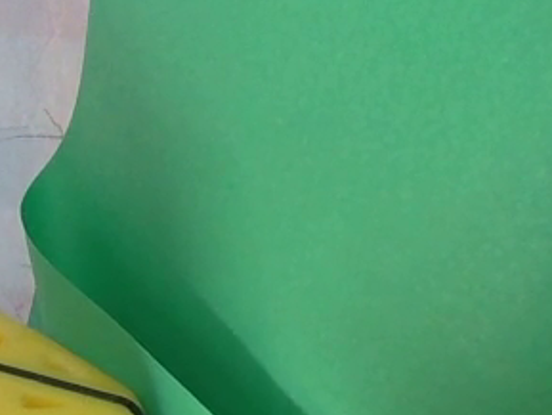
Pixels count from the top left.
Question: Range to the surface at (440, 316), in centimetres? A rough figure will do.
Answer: around 8 cm

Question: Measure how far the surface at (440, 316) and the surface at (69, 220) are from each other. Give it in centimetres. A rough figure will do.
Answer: around 8 cm

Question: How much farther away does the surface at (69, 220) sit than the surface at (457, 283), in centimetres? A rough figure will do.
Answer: around 5 cm

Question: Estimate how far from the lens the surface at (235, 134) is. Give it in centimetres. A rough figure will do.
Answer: around 10 cm

